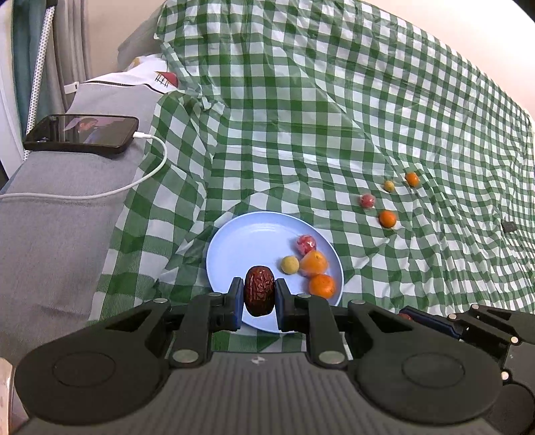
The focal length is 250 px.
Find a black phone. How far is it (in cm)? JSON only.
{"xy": [82, 134], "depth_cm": 23.8}
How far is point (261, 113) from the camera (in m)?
0.58
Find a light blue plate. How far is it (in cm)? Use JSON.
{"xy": [244, 248], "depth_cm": 37.6}
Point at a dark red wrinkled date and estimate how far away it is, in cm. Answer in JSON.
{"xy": [259, 294], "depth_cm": 13.2}
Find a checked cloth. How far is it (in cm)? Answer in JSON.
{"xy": [334, 117], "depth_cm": 54.0}
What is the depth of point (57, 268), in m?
0.16
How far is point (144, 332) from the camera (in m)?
0.07
